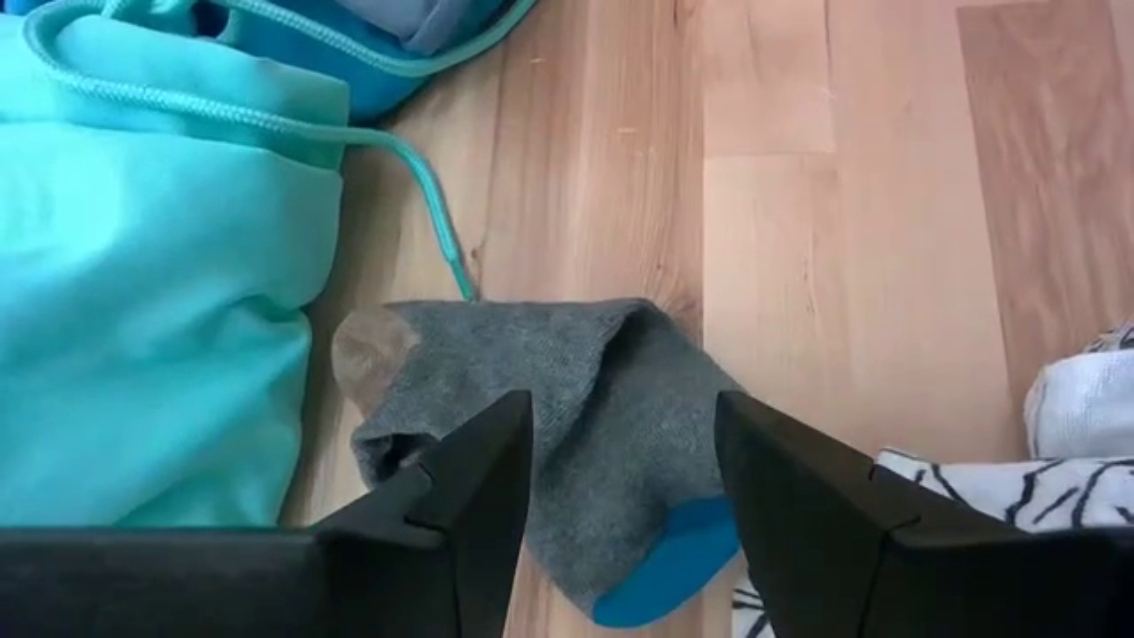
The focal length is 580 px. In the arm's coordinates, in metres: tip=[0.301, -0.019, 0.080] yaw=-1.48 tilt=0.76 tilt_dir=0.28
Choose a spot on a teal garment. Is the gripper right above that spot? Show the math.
Teal garment: pixel (174, 139)
Spot straight below the gripper: (644, 469)
Error right in the image ≈ -0.114 m
Error up in the image ≈ 0.078 m
Image right, in the arm's axes = (cos(yaw), sin(yaw)) = (cos(-1.48), sin(-1.48)) = (0.091, -0.996)
Image up, in the arm's axes = (-sin(yaw), cos(yaw)) = (0.996, 0.091)
Move = error right × image right + error up × image up = -0.114 × (0.091, -0.996) + 0.078 × (0.996, 0.091) = (0.067, 0.121) m
New position = tip + move = (0.301, -0.019) + (0.067, 0.121) = (0.368, 0.102) m
Distance to move = √(0.067² + 0.121²) = 0.138 m
Lined up (within 0.02 m)? 0.138 ≥ 0.02, so no
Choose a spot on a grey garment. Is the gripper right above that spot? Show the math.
Grey garment: pixel (624, 381)
Spot straight below the gripper: (644, 469)
Error right in the image ≈ -0.005 m
Error up in the image ≈ 0.025 m
Image right, in the arm's axes = (cos(yaw), sin(yaw)) = (cos(-1.48), sin(-1.48)) = (0.091, -0.996)
Image up, in the arm's axes = (-sin(yaw), cos(yaw)) = (0.996, 0.091)
Move = error right × image right + error up × image up = -0.005 × (0.091, -0.996) + 0.025 × (0.996, 0.091) = (0.024, 0.007) m
New position = tip + move = (0.301, -0.019) + (0.024, 0.007) = (0.325, -0.012) m
Distance to move = √(0.024² + 0.007²) = 0.025 m
Lined up (within 0.02 m)? 0.025 ≥ 0.02, so no
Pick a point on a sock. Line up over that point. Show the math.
Sock: pixel (1081, 397)
Spot straight below the gripper: (644, 469)
Error right in the image ≈ 0.097 m
Error up in the image ≈ 0.008 m
Image right, in the arm's axes = (cos(yaw), sin(yaw)) = (cos(-1.48), sin(-1.48)) = (0.091, -0.996)
Image up, in the arm's axes = (-sin(yaw), cos(yaw)) = (0.996, 0.091)
Move = error right × image right + error up × image up = 0.097 × (0.091, -0.996) + 0.008 × (0.996, 0.091) = (0.017, -0.096) m
New position = tip + move = (0.301, -0.019) + (0.017, -0.096) = (0.318, -0.115) m
Distance to move = √(0.017² + (-0.096)²) = 0.097 m
Already lined up (within 0.02 m)? 0.097 ≥ 0.02, so no
